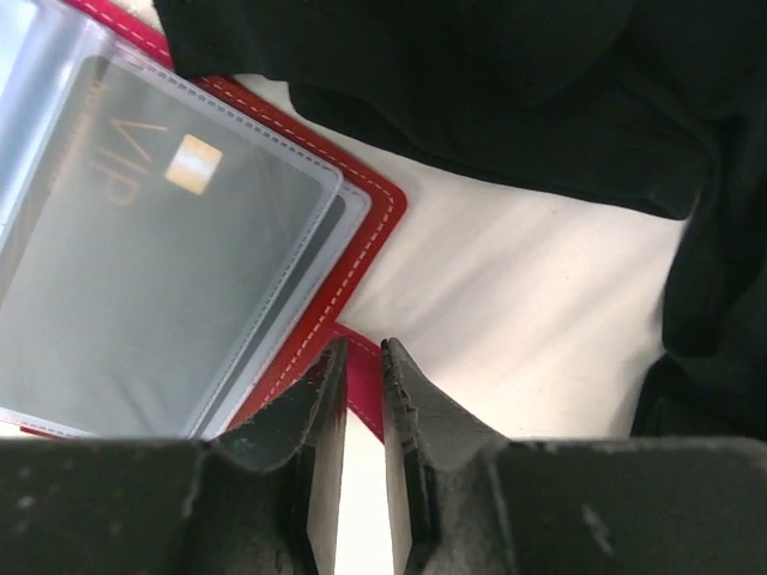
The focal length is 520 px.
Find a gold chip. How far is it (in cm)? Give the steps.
Pixel: (195, 161)
Opposite edges: (181, 187), (206, 142)
Size in the image = sqrt((206 - 181)**2 + (187 - 142)**2) = 51 px
Actual size ~ 1.2 cm
Depth = focal length * actual size / size in the image = 520 * 1.2 / 51 = 12.2 cm
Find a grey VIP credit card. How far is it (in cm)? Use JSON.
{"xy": [167, 218], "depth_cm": 11.9}
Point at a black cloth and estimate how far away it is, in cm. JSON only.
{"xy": [668, 108], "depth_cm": 12.7}
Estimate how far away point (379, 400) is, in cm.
14.9
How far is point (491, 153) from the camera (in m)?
0.131
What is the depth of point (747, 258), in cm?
15.4
